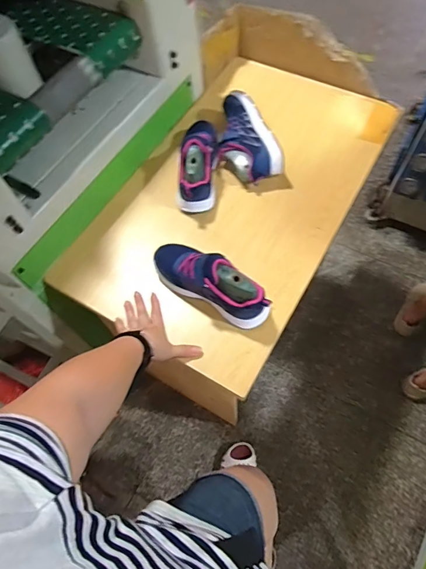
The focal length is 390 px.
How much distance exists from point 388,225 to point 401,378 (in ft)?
2.170

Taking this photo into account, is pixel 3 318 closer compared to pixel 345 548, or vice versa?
pixel 3 318

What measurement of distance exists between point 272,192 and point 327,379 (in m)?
0.815

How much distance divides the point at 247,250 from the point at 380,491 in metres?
0.971

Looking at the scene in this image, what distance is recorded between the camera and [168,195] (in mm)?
855

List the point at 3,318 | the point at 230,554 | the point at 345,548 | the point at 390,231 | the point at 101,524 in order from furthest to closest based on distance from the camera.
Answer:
the point at 390,231, the point at 345,548, the point at 3,318, the point at 230,554, the point at 101,524

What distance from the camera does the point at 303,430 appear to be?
4.362 feet

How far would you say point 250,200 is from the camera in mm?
863

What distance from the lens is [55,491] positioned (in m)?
0.246

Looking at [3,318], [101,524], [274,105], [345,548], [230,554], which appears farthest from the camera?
[345,548]

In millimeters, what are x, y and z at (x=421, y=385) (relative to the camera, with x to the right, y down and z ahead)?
(701, 341, 1302)

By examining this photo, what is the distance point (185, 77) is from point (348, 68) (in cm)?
40.7

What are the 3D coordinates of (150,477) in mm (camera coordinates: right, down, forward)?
(-209, 648, 1299)

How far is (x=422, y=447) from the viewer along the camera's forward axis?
1301 mm

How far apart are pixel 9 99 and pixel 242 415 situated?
1144 millimetres

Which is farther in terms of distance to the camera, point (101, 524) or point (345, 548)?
point (345, 548)

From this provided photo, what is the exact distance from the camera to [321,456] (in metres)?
1.286

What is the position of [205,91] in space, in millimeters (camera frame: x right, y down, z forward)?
(-21, -508, 1018)

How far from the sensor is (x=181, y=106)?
96.1 cm

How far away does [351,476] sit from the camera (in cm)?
124.9

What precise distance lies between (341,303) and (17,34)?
1359 mm

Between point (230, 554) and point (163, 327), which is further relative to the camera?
point (163, 327)

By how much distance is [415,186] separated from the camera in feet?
4.583
